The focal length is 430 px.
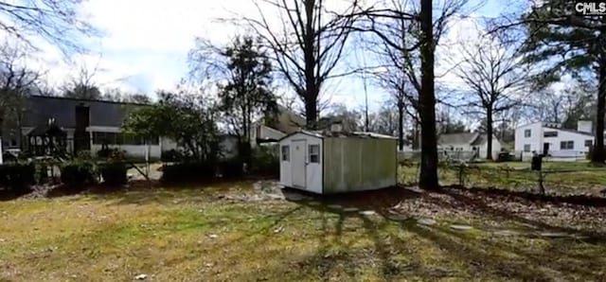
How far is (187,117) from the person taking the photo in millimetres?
15914

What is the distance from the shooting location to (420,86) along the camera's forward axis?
1191cm

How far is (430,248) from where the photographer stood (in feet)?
18.3

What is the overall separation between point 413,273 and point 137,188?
1091 centimetres

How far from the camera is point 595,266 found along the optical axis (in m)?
4.68

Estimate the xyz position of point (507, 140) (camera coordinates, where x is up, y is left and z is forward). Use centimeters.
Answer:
(7, -2892, 6062)

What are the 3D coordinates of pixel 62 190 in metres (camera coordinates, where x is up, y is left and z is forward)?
(-1.49, 7.19, 12.88)

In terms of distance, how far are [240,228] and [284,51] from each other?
12.1 m

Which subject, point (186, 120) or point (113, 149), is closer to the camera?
point (186, 120)

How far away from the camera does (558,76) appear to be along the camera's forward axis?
15570mm

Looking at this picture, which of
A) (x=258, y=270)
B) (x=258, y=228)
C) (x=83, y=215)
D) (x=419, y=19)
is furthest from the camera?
(x=419, y=19)

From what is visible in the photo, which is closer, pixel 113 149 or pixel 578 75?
pixel 578 75

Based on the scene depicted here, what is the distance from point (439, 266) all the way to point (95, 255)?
4.17 metres

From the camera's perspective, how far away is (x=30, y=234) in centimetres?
683

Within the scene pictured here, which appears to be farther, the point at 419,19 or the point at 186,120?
the point at 186,120

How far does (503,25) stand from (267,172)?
1059 centimetres

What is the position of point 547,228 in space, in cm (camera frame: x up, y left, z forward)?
(-140, -390, 685)

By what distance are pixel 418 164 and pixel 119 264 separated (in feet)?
50.5

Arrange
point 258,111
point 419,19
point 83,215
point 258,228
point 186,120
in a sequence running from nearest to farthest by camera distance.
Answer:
point 258,228 → point 83,215 → point 419,19 → point 186,120 → point 258,111

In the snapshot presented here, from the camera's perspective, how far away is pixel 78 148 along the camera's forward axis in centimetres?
2653

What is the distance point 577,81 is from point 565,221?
48.4 ft

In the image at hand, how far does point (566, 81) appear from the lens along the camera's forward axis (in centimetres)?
2014

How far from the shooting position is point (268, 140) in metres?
22.1
